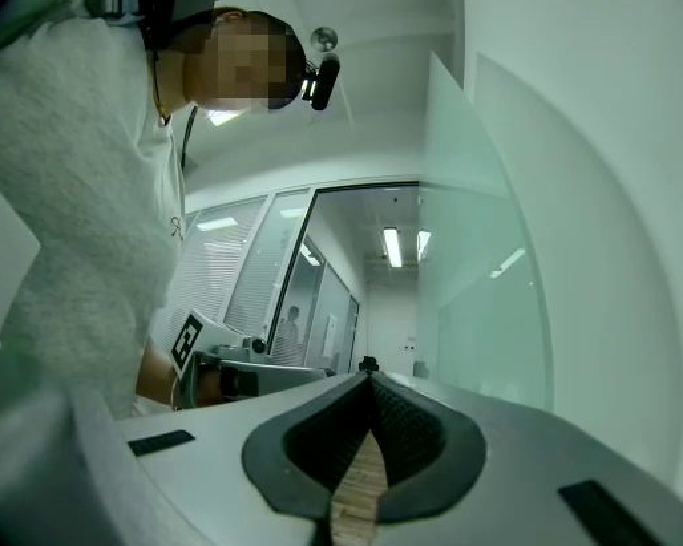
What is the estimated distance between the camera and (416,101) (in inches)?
71.03

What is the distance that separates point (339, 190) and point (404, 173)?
529 millimetres

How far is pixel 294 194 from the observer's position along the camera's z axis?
5.532 ft

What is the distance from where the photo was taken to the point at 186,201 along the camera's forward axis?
8.677 feet

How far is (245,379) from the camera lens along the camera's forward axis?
0.169m

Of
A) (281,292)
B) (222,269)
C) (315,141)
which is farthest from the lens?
(315,141)

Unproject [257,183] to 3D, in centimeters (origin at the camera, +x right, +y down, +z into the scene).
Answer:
(-91.7, -94.1, 199.2)

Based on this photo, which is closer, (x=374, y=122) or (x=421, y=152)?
(x=421, y=152)

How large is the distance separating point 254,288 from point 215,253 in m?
0.736

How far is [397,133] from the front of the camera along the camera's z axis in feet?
5.397

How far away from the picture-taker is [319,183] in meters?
1.613

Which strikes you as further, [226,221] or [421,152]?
[226,221]

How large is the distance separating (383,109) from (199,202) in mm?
2640

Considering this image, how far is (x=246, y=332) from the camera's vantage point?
1.235 meters

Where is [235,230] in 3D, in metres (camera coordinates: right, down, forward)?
(-0.990, -0.390, 1.771)

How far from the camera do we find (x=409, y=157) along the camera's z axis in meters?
1.428

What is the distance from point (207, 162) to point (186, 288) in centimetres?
277.9

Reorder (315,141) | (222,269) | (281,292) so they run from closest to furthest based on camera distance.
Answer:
(281,292), (222,269), (315,141)

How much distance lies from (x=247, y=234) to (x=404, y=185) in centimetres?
135.0

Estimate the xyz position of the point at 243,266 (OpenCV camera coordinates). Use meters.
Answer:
(-0.759, -0.050, 1.503)

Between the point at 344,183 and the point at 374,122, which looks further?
the point at 374,122

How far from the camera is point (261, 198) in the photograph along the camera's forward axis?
1.861 metres

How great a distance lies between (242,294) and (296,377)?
1.400 m
